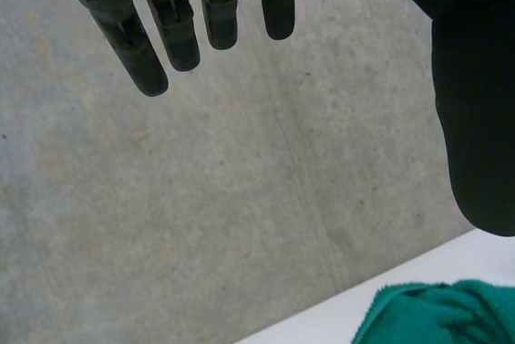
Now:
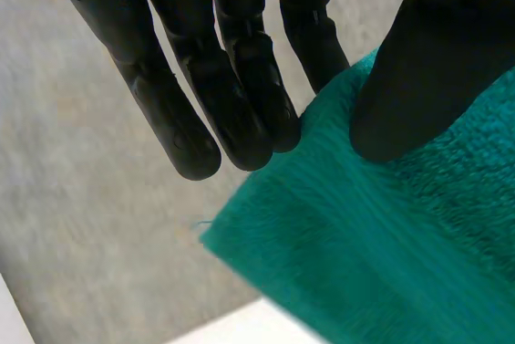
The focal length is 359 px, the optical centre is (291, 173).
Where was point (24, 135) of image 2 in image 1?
[9, 192]
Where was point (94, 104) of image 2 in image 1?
[79, 164]
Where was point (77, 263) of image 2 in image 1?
[54, 313]
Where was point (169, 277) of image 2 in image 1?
[142, 326]
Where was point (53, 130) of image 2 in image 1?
[38, 188]
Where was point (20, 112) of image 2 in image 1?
[7, 171]
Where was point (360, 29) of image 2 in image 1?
[330, 98]
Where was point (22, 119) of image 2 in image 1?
[9, 177]
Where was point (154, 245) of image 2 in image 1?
[129, 296]
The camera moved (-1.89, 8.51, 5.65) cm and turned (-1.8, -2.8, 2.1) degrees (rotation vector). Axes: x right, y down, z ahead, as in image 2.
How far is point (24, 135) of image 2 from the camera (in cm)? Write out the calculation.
Same point in image 1: (9, 192)
Lens distortion: small
Without the rotation = (9, 192) rotated by (1.8, 2.8, -2.1) degrees = (37, 190)
Disparity in y = 190 − 135 = 55 px
Pixels from centre = 190 − 173 = 17 px
Depth = (focal length × move down − pixels from centre × move ahead) ÷ disparity = (359 × 8.51 − 17 × 5.65) ÷ 55 = (3055.09 − 96.05) ÷ 55 = 2959.04 ÷ 55 = 53.8 cm
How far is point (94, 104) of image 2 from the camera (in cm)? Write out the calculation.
Same point in image 1: (79, 164)
Lens distortion: small
Without the rotation = (79, 164) rotated by (1.8, 2.8, -2.1) degrees = (101, 160)
Disparity in y = 160 − 104 = 56 px
Pixels from centre = 160 − 173 = -13 px
Depth = (focal length × move down − pixels from centre × move ahead) ÷ disparity = (359 × 8.51 − (-13) × 5.65) ÷ 56 = (3055.09 − (-73.45)) ÷ 56 = 3128.54 ÷ 56 = 55.9 cm
